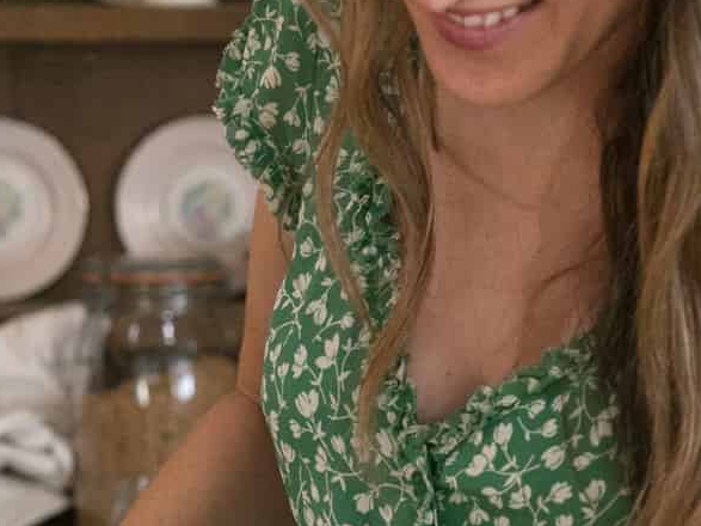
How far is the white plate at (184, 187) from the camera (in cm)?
283.0
